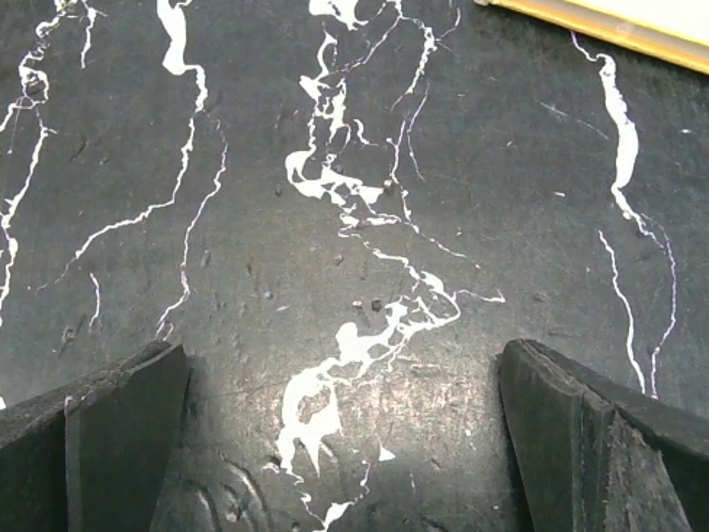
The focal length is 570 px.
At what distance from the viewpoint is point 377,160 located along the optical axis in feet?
0.58

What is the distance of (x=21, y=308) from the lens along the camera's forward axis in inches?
6.41

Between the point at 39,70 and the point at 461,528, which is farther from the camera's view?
the point at 39,70

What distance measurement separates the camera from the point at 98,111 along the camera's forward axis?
7.29 inches

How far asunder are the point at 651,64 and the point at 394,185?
94 millimetres

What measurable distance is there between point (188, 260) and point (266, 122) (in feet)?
0.17

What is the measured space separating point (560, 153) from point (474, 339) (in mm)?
65

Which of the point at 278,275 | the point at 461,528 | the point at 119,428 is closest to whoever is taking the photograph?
the point at 119,428

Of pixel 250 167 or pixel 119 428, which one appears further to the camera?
pixel 250 167

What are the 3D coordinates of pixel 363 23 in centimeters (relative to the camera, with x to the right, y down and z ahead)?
(0.3, -8.1, 19.4)

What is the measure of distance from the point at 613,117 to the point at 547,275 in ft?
0.19

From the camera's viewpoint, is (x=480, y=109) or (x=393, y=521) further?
(x=480, y=109)

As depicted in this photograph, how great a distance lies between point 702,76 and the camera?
0.597 feet

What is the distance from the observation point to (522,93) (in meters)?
0.18

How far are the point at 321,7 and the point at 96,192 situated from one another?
0.10 metres

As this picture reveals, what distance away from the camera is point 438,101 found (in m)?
0.18

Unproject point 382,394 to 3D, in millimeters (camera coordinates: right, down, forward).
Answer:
(8, 34, 152)

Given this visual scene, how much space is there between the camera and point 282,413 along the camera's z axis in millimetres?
151

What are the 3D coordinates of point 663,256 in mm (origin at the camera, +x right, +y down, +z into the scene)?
(88, -3, 162)

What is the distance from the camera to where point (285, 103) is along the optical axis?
18.4 centimetres

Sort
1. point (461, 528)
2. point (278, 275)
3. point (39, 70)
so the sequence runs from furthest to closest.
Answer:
point (39, 70) → point (278, 275) → point (461, 528)

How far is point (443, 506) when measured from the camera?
142 mm

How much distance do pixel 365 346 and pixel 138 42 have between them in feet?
0.42
